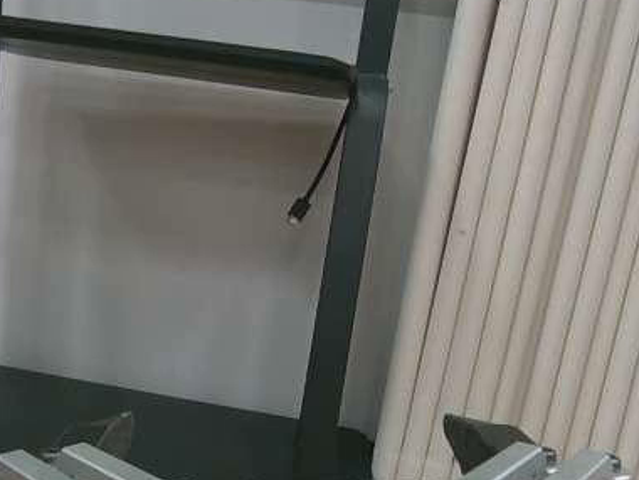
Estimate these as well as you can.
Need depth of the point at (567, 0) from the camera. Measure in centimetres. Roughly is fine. 79 centimetres.
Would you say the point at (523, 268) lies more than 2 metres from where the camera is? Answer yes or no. No.
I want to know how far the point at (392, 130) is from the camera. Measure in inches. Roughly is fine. 38 inches.
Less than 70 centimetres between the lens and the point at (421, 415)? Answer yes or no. No.
